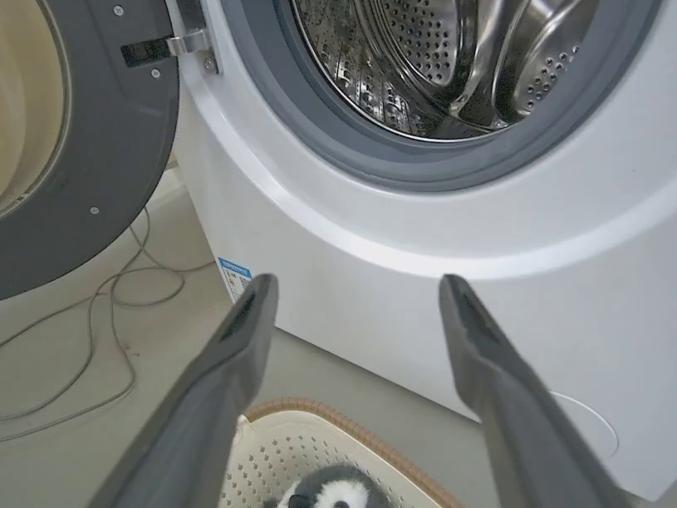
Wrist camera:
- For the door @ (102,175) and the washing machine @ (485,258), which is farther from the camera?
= door
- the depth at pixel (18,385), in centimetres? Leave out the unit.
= 65.8
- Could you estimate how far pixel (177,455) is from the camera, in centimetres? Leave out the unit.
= 6.4
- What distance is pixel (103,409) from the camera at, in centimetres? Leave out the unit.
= 60.1
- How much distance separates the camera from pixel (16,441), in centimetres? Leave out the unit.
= 57.2
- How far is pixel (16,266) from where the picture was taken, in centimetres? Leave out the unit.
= 42.3
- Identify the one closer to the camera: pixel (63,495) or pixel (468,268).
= pixel (468,268)
